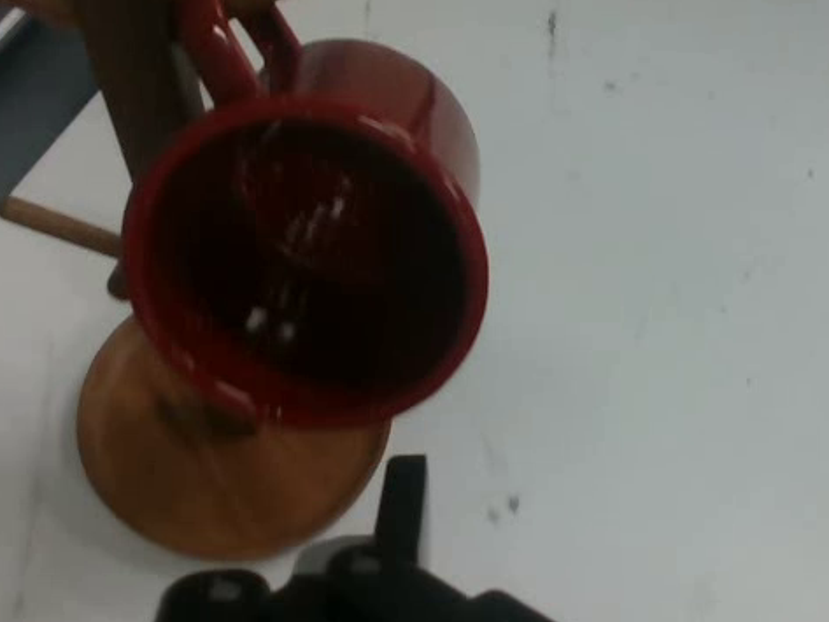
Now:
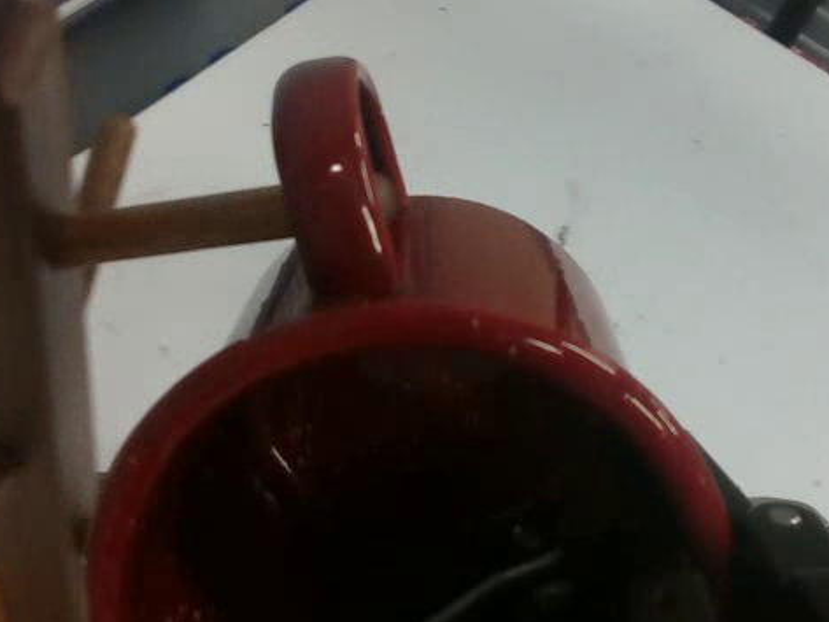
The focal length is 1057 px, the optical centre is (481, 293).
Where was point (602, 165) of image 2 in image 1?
out of view
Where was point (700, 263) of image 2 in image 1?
[679, 17]
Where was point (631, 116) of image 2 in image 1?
out of view
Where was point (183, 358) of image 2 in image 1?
hidden
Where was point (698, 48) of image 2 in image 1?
out of view
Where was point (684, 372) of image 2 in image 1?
[679, 111]
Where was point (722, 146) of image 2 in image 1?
out of view
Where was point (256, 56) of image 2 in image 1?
out of view
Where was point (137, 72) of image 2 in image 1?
out of view
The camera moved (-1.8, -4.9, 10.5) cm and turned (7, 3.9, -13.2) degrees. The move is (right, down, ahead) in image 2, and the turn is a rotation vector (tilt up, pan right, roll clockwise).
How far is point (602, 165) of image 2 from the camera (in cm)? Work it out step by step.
In image 1: out of view, so can't triangulate
Estimated depth ~ 64.8 cm
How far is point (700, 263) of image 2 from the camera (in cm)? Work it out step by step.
In image 1: (679, 17)
Lens distortion: small
With the camera's turn undone = (679, 17) rotated by (-7, -3.9, 13.2) degrees = (644, 195)
Parallax in y = 195 - 263 = -68 px
Pixels from centre = 195 - 293 = -98 px
Depth = (focal length * move down - pixels from centre * move ahead) / parallax = (1057 * (-4.9) - (-98) * 10.5) / (-68) = (-5179.3 - (-1029)) / (-68) = -4150.3 / (-68) = 61.0 cm
